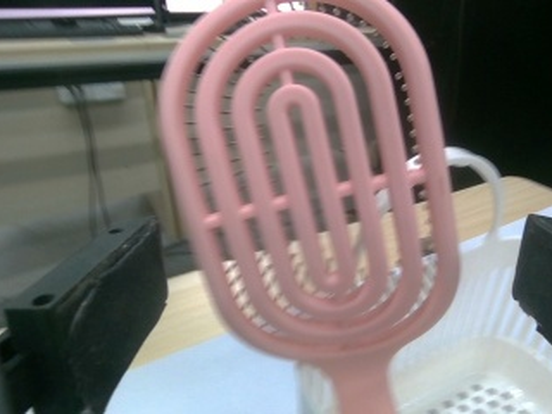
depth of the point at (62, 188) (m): 1.202
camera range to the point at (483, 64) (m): 1.154
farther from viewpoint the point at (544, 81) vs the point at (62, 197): point at (62, 197)
